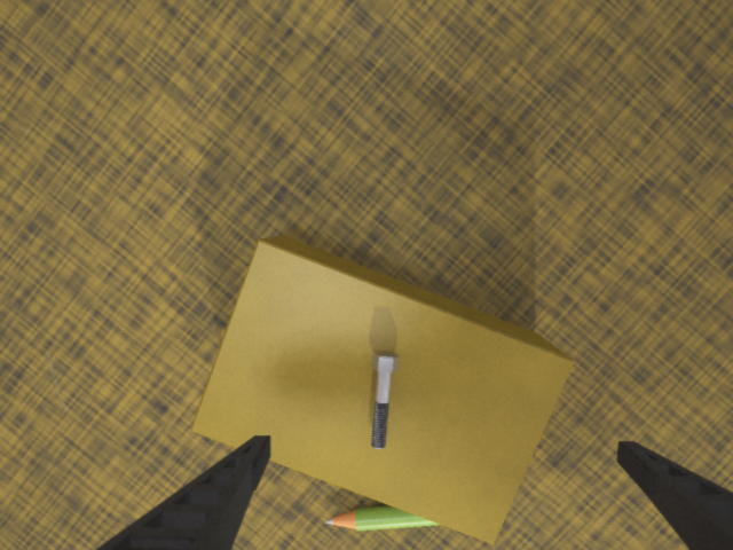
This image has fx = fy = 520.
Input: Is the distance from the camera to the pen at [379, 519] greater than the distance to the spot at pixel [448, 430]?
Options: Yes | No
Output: Yes
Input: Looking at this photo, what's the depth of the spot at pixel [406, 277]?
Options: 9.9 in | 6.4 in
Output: 9.9 in
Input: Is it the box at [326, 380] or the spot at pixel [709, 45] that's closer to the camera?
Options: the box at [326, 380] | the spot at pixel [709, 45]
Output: the box at [326, 380]
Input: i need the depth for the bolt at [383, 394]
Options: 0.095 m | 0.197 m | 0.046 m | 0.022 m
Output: 0.197 m
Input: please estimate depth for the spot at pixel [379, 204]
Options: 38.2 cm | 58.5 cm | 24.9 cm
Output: 24.9 cm
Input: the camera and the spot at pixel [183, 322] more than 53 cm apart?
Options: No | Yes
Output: No
